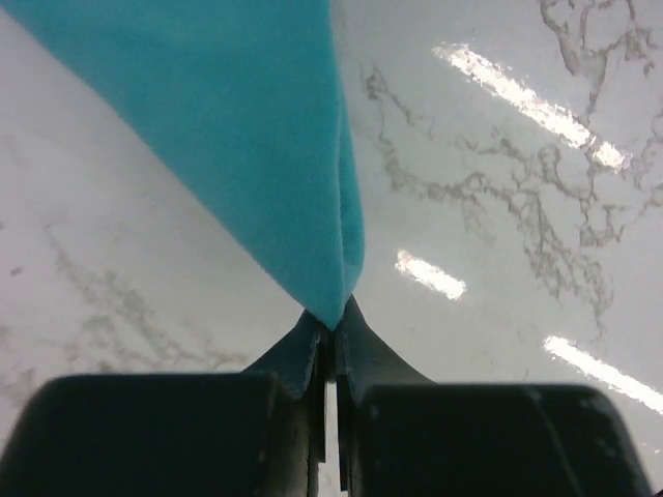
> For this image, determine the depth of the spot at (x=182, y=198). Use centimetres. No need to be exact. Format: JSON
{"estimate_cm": 18}
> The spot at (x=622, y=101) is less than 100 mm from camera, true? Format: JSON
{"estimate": false}
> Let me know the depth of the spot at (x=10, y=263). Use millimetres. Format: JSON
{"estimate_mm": 194}
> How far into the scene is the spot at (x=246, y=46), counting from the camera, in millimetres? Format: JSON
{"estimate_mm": 150}
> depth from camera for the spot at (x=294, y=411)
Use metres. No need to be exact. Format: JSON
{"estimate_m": 0.04}
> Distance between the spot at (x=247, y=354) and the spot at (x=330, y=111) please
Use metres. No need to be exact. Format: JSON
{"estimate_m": 0.13}
